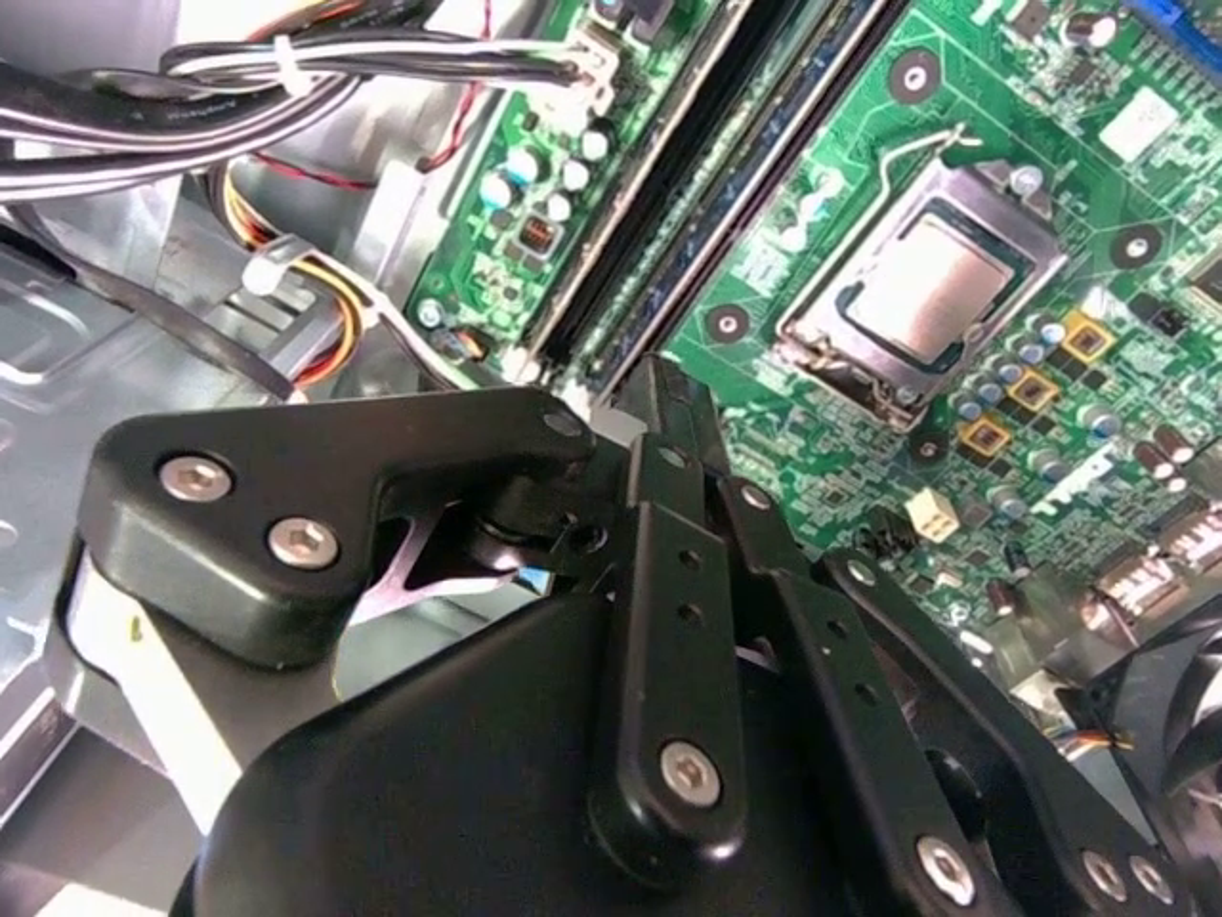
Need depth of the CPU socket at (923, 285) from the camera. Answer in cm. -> 19.8 centimetres
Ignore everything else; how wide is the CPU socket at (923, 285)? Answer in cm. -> 6.6 centimetres
